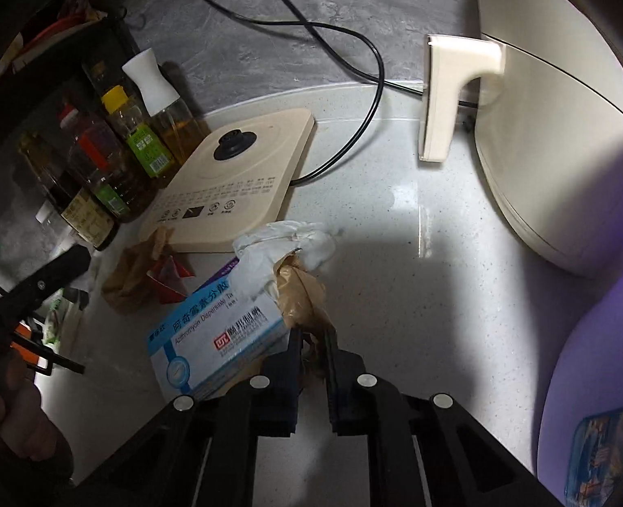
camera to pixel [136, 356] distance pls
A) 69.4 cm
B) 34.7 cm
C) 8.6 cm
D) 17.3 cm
D)
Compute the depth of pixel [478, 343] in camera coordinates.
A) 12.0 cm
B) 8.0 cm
A)
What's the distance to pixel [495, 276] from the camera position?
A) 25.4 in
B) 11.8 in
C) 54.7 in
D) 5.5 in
D)
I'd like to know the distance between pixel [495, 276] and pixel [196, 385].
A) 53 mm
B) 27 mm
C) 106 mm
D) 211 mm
D)
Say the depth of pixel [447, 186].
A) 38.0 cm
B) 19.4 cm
B)
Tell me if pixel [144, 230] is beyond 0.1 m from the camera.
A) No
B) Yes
B)
